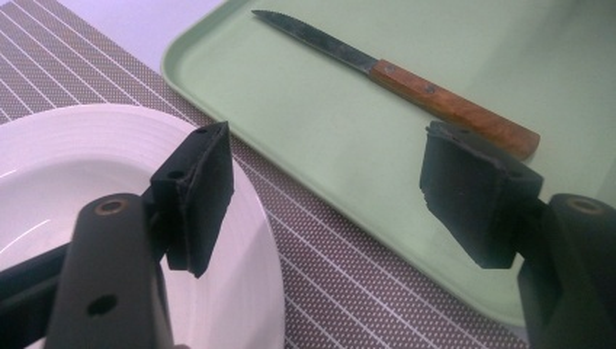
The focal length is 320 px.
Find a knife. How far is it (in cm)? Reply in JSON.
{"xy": [407, 76], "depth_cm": 18.5}
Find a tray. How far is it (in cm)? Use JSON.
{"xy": [326, 130], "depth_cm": 18.4}
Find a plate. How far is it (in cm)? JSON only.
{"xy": [87, 167], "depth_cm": 16.0}
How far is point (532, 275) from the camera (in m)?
0.071
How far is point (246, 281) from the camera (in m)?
0.121
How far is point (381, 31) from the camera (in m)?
0.217
